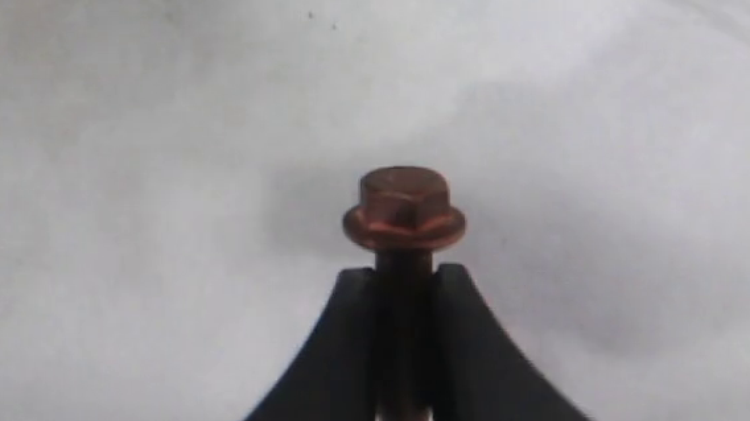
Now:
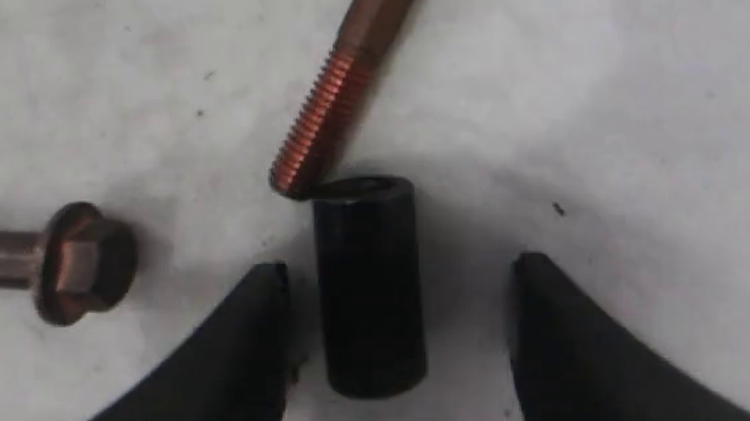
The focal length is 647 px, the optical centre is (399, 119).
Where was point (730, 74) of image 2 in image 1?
out of view
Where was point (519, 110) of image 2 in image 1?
out of view
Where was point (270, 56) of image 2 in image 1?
out of view
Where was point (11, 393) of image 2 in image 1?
out of view
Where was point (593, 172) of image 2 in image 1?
out of view
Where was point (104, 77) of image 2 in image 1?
out of view
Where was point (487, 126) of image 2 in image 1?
out of view
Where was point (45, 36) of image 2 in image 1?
out of view
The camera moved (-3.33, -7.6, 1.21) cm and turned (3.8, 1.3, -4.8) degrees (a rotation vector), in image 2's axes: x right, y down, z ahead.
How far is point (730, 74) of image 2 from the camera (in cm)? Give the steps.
Match in image 1: out of view, so can't triangulate
Depth by eye ≈ 13.4 cm
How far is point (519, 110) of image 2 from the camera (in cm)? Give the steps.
Match in image 1: out of view, so can't triangulate
Depth by eye ≈ 13.2 cm
